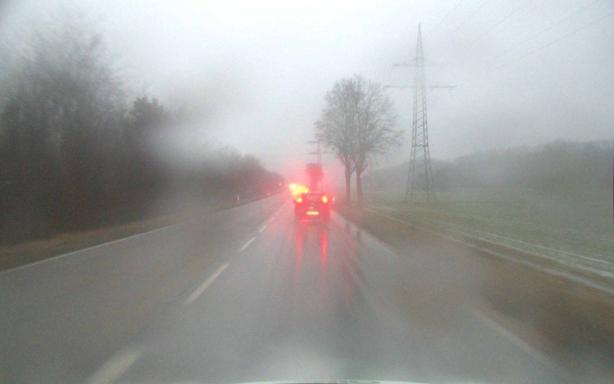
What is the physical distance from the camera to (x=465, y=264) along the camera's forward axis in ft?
36.0

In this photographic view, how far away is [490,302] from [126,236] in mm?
12532

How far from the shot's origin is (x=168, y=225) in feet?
70.6

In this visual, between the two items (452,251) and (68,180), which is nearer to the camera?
(452,251)

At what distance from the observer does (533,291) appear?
7.77m

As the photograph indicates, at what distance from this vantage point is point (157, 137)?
3831 centimetres

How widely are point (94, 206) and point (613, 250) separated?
86.4ft

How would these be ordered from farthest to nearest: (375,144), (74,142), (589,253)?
(375,144) → (589,253) → (74,142)

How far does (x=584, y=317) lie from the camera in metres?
6.30

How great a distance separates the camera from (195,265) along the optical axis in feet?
34.9

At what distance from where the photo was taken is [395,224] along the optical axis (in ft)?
66.3

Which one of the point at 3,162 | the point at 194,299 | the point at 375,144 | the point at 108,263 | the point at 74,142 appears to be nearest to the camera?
the point at 194,299

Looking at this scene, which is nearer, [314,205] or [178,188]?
[314,205]

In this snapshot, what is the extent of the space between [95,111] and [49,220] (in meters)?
6.83

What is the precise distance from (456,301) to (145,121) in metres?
28.0

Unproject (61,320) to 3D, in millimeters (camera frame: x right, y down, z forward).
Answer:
(-2949, 1476, 6071)

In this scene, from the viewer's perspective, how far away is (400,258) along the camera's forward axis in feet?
40.8

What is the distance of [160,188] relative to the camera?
3789cm

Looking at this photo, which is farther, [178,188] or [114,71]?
[178,188]

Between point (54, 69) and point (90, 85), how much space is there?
202 centimetres

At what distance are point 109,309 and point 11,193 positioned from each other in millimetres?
15284

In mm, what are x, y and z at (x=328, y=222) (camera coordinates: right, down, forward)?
(732, 1439, 22958)

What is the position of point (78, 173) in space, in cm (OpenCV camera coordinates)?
(-1042, -67, 2301)
